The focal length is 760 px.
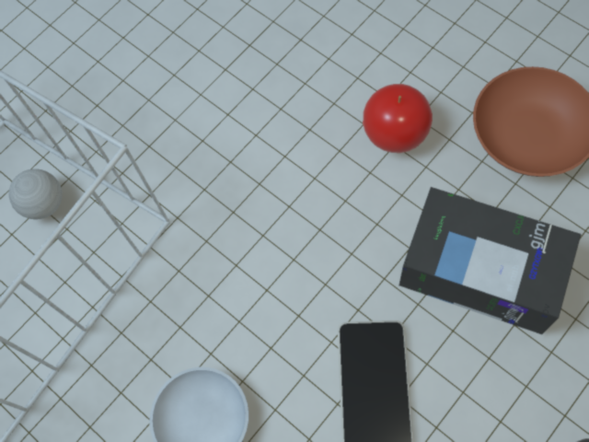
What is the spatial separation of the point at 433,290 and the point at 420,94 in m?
0.215

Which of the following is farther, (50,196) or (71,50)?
(71,50)

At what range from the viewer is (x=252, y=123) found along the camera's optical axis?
0.898 metres

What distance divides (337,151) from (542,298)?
28.7 cm

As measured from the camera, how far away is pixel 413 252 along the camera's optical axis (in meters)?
0.752

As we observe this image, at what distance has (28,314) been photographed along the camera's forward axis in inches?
32.52

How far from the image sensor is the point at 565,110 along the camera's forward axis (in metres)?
0.866

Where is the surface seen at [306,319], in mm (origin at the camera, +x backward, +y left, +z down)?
(-804, -13, 104)

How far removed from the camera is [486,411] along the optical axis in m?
0.756

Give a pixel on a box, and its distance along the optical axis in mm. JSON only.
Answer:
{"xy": [490, 261], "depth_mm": 744}

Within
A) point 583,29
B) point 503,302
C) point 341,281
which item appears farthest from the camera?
point 583,29

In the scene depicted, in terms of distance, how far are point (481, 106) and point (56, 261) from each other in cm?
51.0

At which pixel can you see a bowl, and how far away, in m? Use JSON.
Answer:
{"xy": [534, 121], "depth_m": 0.870}

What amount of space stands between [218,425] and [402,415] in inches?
7.28

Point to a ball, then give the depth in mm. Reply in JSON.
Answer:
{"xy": [35, 193], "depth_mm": 822}

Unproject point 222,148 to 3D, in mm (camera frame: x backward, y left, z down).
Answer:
(-888, 85, -85)

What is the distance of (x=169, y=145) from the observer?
894 millimetres

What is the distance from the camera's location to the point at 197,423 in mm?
766

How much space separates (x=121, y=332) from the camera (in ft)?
2.662

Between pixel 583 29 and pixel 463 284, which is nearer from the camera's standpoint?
pixel 463 284
